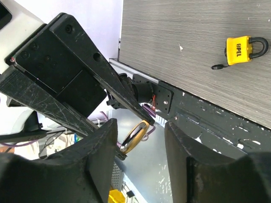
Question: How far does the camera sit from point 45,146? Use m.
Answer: The camera is 0.752m from point 45,146.

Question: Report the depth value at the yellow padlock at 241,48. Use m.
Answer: Depth: 0.305m.

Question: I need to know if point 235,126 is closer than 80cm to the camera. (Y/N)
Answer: Y

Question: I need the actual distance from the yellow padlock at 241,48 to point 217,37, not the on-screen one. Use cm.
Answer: Close to 7.5cm.

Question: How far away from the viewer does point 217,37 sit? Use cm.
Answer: It's roughly 36.7cm from the lens.

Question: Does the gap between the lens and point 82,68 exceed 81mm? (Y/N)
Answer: Y

